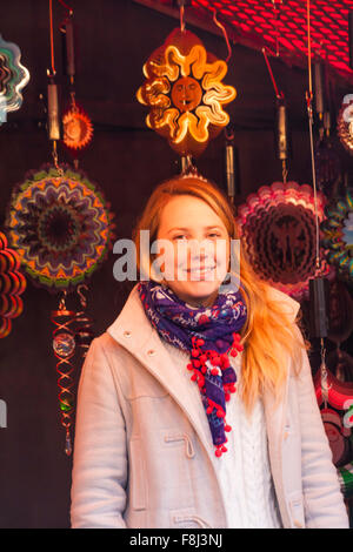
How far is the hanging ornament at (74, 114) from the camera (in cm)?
282.1
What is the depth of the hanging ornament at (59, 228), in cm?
281.6
